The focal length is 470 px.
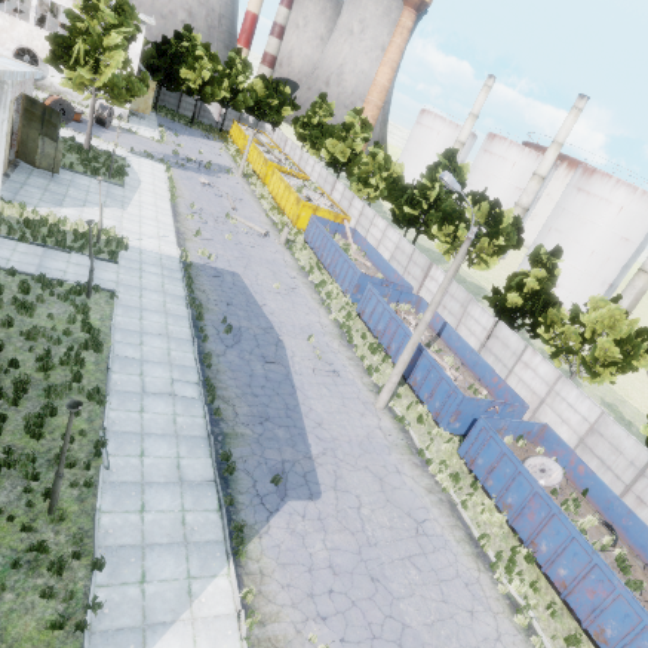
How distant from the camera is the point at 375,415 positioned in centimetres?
2085

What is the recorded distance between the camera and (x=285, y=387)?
66.1 ft

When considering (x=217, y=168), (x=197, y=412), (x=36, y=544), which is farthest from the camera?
(x=217, y=168)

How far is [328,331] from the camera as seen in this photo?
26859 mm

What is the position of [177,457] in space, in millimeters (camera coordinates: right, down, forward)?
(-4367, 4057, 14611)

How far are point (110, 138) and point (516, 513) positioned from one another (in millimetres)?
45372

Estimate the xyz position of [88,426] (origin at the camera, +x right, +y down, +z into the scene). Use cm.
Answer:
(-684, 304, 1449)

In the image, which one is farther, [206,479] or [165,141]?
[165,141]

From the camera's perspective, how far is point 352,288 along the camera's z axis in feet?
104

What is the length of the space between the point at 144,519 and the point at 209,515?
1.66 meters

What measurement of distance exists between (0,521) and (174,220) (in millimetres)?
24829

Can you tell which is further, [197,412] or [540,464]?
[540,464]

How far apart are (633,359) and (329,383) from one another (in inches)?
659

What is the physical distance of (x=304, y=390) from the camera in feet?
67.3

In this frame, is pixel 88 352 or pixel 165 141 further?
pixel 165 141

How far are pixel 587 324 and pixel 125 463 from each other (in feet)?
79.4

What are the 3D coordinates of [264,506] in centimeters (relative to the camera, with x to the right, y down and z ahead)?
(-172, 545, 1410)

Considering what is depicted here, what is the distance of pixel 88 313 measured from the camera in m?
19.1

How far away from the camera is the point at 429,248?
62.4 m

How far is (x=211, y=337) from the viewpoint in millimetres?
21539

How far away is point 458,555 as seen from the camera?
15095 millimetres

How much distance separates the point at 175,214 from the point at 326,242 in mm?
10828

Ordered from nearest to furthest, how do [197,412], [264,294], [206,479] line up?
[206,479] < [197,412] < [264,294]
